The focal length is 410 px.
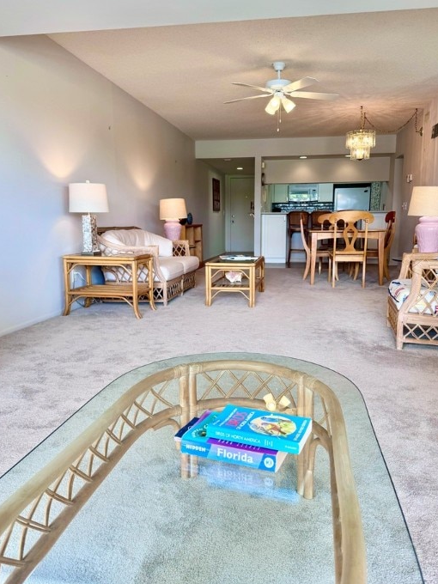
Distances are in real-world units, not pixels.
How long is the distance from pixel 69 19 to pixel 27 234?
1715mm

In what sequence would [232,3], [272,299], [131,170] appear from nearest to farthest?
[232,3]
[272,299]
[131,170]

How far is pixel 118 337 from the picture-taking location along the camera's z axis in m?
3.17

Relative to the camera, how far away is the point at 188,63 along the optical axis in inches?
164

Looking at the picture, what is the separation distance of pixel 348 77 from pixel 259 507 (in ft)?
15.9

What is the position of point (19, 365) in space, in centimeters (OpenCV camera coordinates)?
(-124, 46, 260)

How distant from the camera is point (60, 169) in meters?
4.02

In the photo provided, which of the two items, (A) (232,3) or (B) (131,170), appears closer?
(A) (232,3)

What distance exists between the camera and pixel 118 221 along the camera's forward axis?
520 cm

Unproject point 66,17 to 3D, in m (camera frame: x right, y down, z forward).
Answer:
(-0.97, -1.75, 2.64)

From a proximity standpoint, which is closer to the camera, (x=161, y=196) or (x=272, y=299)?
(x=272, y=299)

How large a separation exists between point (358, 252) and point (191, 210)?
3.99 m

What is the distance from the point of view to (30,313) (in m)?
3.67

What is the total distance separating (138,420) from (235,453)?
0.41m

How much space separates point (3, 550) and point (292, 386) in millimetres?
928

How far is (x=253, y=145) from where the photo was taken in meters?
8.36

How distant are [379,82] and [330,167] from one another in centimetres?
408

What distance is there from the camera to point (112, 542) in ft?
3.50

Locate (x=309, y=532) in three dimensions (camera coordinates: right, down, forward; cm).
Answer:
(23, 61, 104)

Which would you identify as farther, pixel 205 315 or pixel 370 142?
pixel 370 142

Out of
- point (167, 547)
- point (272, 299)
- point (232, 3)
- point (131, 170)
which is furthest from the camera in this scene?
point (131, 170)

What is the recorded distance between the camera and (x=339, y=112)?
20.0ft

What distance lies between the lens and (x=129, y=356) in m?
2.70
